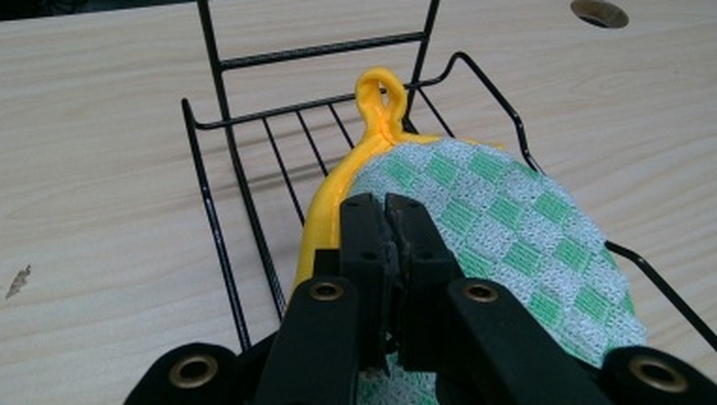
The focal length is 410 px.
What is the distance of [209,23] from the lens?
163 mm

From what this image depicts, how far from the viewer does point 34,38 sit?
0.272 meters

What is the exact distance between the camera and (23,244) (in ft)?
0.609

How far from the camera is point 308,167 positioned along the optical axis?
22.9 centimetres

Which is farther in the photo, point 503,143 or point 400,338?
point 503,143

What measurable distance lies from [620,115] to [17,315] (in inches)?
14.18

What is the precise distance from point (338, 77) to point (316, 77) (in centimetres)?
1.5

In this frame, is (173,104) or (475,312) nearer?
(475,312)

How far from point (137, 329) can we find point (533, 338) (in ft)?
0.542

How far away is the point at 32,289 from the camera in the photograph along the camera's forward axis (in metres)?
0.174

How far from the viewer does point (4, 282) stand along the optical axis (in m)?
0.174

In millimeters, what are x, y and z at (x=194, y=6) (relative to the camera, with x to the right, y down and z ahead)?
(-127, -152, 311)

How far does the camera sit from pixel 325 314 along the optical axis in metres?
0.064

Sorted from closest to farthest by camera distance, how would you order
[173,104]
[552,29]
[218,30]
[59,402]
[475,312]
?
1. [475,312]
2. [59,402]
3. [173,104]
4. [218,30]
5. [552,29]

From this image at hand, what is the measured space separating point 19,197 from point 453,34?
0.302 metres

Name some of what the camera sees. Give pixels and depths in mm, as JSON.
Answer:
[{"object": "round green-checked pot holder", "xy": [518, 237], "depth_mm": 126}]

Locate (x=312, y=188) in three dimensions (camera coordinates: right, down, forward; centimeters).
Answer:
(-2.5, -0.8, 22.1)

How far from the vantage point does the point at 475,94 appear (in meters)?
0.280
